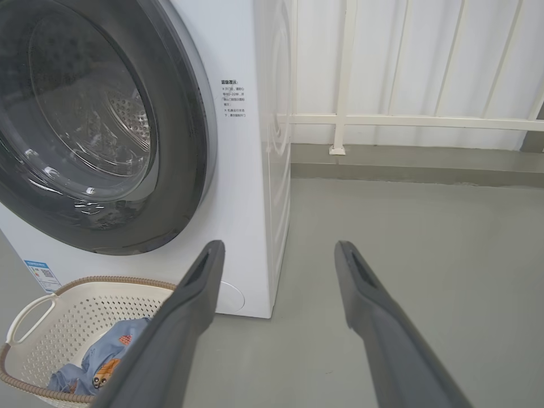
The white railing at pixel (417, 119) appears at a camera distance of 1.067 metres.
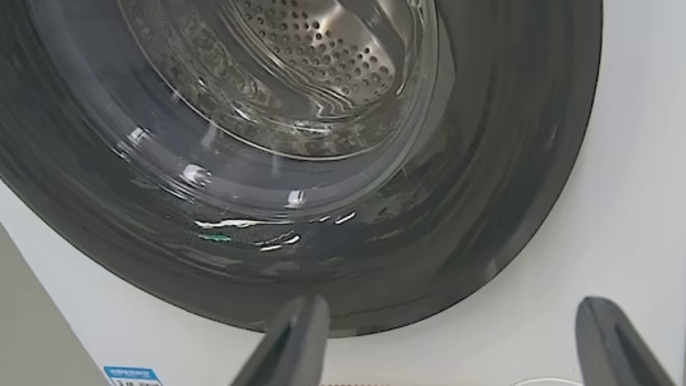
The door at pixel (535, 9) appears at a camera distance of 0.309 metres.
